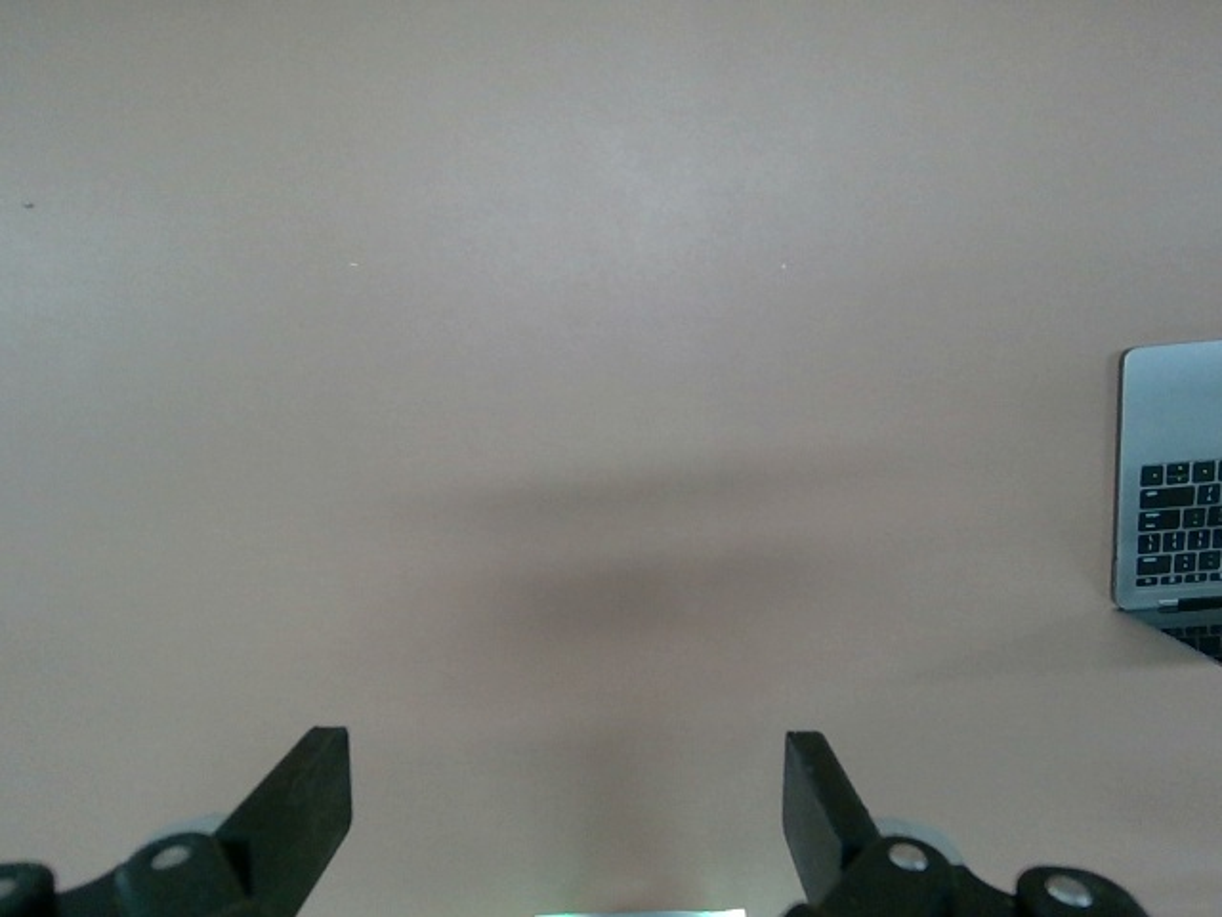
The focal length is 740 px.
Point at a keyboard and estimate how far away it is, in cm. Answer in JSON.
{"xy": [1180, 491], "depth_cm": 57.2}
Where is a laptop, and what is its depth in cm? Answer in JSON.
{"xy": [1169, 440], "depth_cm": 56.4}
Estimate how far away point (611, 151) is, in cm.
54.6
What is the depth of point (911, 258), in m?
0.551
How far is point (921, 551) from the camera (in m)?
0.595
